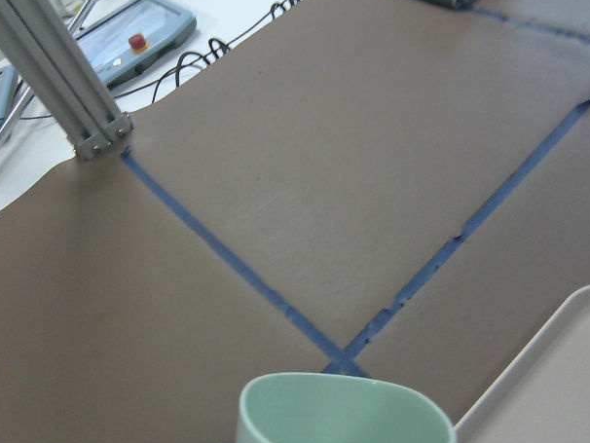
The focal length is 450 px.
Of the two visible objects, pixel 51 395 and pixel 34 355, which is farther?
pixel 34 355

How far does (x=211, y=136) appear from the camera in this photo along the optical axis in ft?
1.636

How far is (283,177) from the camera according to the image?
17.07 inches

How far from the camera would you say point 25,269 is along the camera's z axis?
0.441 metres

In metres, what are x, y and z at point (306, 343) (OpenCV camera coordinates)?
(0.008, 0.087, 0.324)

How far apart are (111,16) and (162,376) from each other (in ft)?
2.812

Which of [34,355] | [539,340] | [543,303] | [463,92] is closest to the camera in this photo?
[539,340]

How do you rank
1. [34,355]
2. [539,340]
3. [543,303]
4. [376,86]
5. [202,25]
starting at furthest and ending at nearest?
[202,25], [376,86], [34,355], [543,303], [539,340]

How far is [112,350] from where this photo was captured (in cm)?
36.0

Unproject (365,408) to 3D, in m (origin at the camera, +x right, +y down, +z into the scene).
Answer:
(0.028, 0.075, 0.182)

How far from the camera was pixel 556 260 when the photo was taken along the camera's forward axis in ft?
1.042

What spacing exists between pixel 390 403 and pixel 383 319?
14.4cm

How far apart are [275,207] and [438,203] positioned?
0.142m

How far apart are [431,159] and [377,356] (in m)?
0.189

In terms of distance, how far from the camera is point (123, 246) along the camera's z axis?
428 millimetres

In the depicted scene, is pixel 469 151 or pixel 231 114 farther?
pixel 231 114

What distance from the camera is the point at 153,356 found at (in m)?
0.347

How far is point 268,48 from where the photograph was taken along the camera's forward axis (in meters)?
0.585

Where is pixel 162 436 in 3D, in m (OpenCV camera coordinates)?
(-0.090, 0.146, 0.308)

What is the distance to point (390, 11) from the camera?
1.866 feet

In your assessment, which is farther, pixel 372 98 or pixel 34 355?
pixel 372 98

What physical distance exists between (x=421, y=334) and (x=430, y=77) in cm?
28.8

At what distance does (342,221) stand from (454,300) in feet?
0.370
